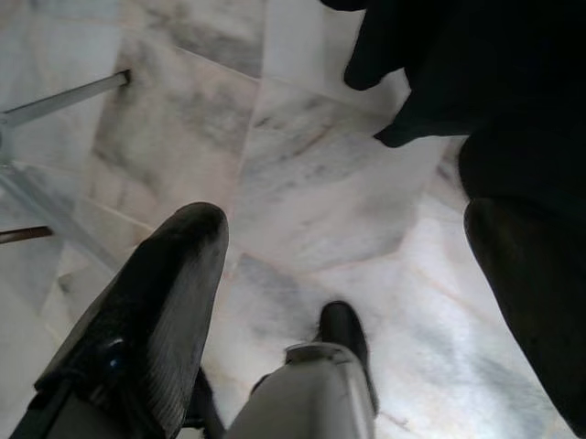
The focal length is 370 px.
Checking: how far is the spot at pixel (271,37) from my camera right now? 0.66 m
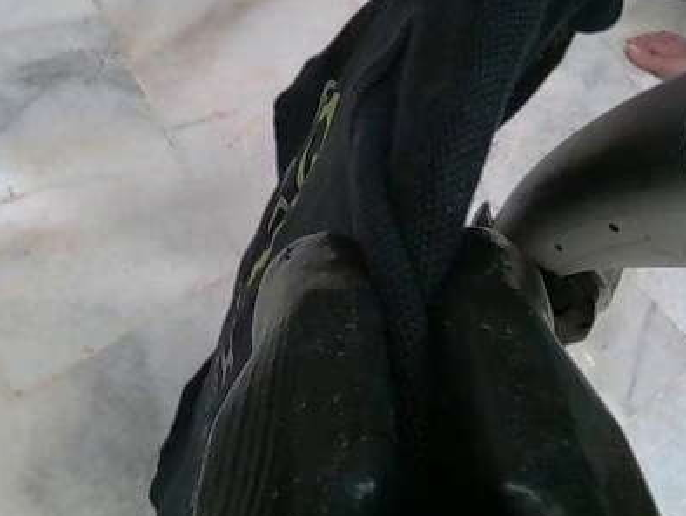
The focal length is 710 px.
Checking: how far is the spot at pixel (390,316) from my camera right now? 0.07 m
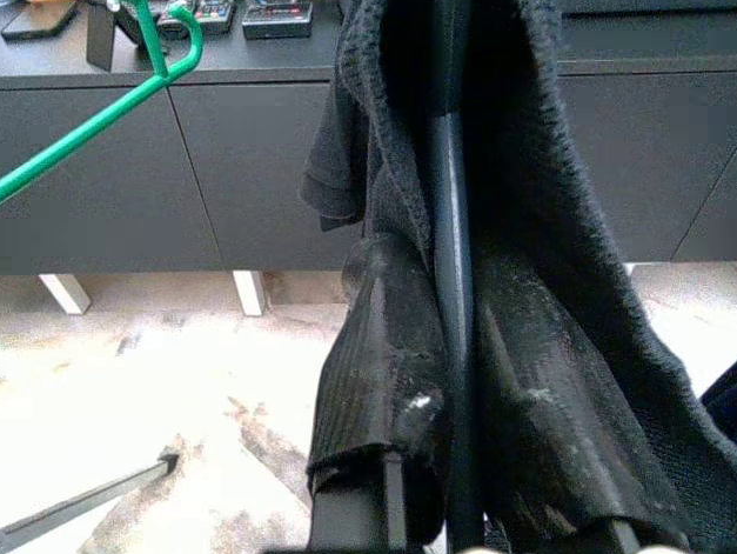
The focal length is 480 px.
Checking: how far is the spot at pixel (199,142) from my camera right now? 0.62 m
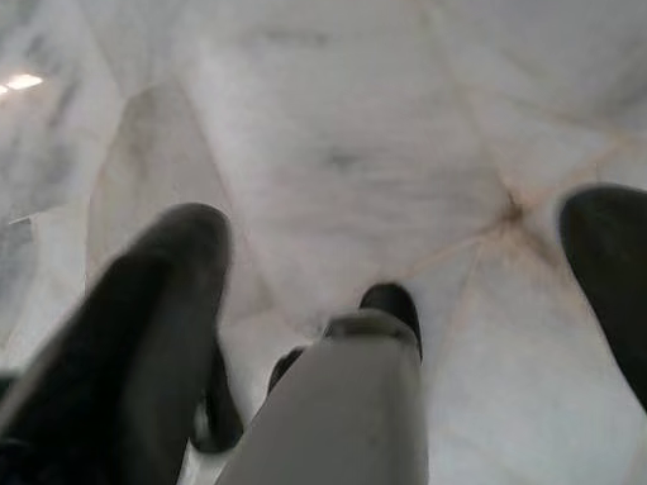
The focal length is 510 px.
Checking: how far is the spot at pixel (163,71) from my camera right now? 0.66 m
